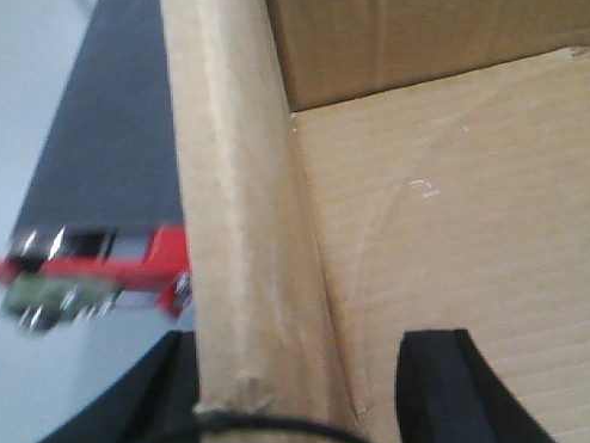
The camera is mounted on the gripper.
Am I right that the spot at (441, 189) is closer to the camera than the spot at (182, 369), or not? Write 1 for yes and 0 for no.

0

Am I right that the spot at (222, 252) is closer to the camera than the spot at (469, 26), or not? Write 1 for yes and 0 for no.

1

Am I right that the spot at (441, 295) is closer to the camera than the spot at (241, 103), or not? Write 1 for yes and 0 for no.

0

